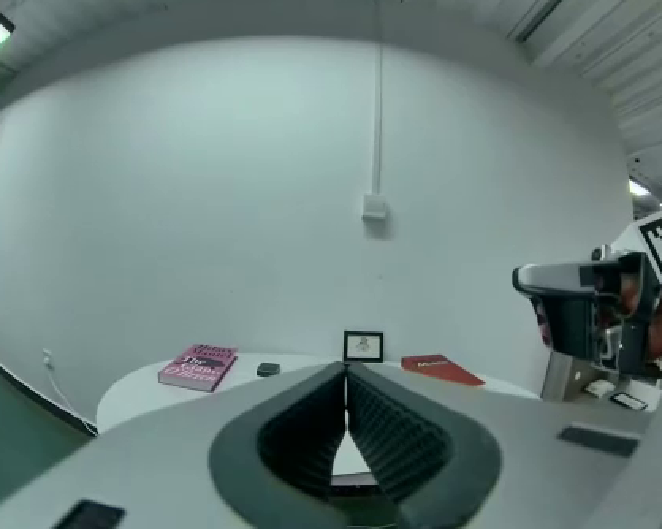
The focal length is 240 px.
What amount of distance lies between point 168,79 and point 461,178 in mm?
1473

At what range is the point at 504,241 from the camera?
90.8 centimetres

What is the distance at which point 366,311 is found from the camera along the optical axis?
2.942ft

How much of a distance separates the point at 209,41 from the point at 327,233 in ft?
3.898

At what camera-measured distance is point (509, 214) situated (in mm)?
907

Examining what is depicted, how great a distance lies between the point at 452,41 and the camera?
890mm

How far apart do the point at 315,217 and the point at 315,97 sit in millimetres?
532

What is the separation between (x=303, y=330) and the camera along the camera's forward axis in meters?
0.892

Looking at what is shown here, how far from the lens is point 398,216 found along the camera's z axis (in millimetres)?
895

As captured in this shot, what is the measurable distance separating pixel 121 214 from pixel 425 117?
4.672 feet

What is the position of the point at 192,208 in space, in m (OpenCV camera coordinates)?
(-0.562, -0.222, 0.877)

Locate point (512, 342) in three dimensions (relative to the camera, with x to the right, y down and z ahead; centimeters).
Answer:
(82.1, 37.0, 91.5)

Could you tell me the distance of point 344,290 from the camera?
2.934 ft

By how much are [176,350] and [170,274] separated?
1.043 feet

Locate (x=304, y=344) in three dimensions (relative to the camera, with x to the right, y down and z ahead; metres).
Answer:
(-0.100, 0.306, 0.892)

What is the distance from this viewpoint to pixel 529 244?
2.991 feet

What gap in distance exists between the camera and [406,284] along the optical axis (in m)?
0.899

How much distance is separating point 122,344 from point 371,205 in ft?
4.077
